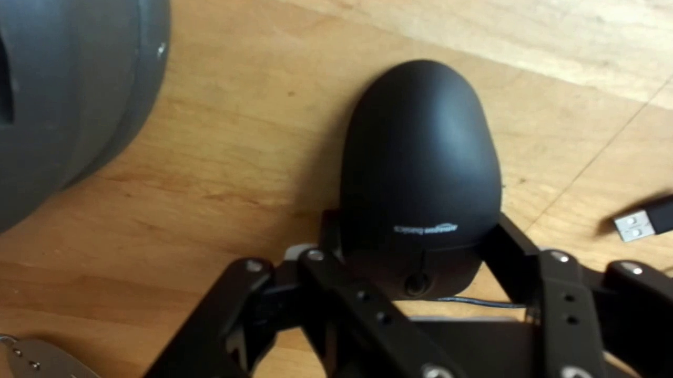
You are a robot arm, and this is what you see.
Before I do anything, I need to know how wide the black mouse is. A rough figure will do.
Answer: 2 inches
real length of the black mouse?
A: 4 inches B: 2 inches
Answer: A: 4 inches
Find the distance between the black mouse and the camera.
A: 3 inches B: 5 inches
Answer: B: 5 inches
